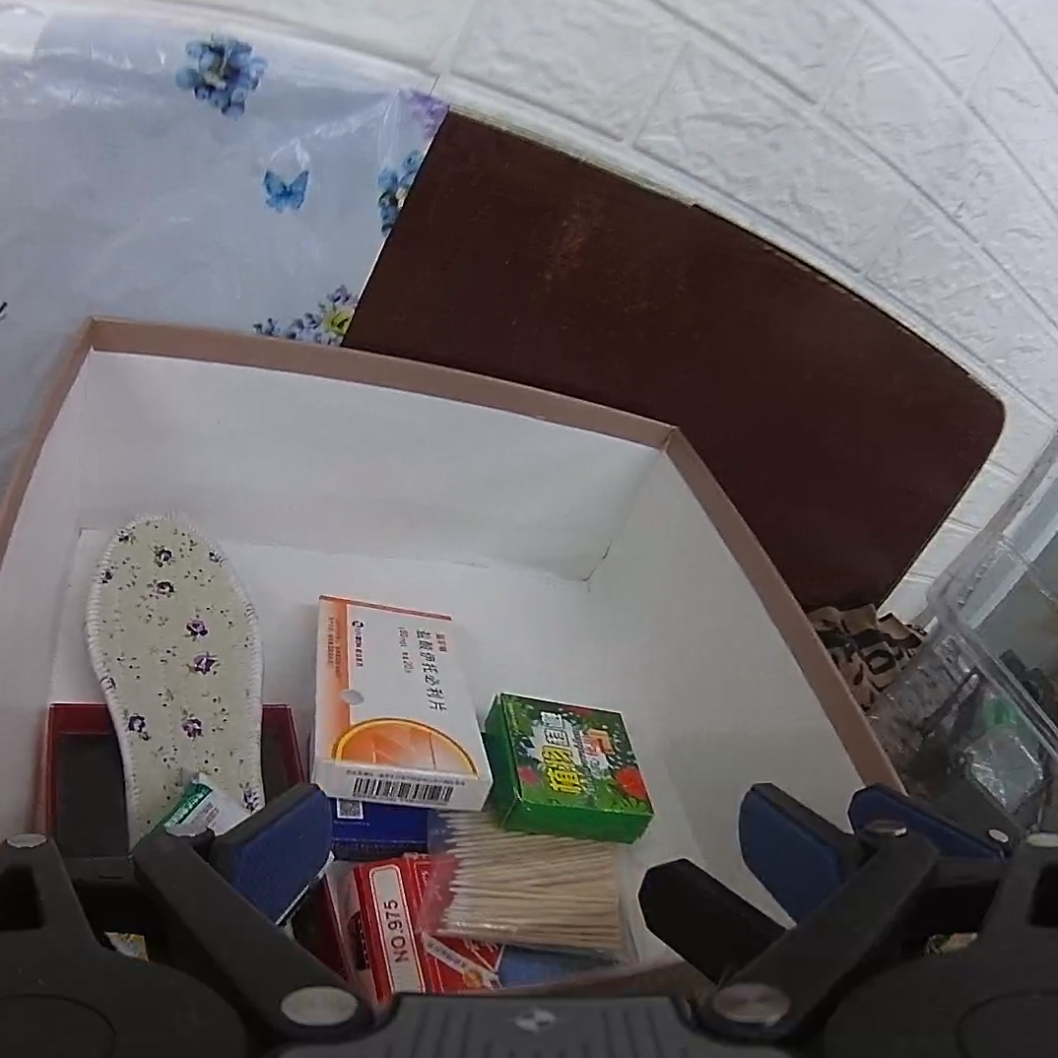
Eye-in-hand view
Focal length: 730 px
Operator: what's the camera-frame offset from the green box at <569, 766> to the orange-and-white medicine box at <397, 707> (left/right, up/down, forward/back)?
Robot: left 0.067 metres / up 0.025 metres / back 0.010 metres
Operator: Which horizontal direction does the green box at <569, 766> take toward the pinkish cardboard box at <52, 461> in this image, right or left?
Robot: left
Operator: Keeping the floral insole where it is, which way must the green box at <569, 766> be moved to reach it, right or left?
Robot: left
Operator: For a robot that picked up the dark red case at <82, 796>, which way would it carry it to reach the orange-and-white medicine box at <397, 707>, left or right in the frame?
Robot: right
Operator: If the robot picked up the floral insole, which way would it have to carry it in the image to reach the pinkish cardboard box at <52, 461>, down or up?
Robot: up
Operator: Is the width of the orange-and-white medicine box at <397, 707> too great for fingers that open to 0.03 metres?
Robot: yes
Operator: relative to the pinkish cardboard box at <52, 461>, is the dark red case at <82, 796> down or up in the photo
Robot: down
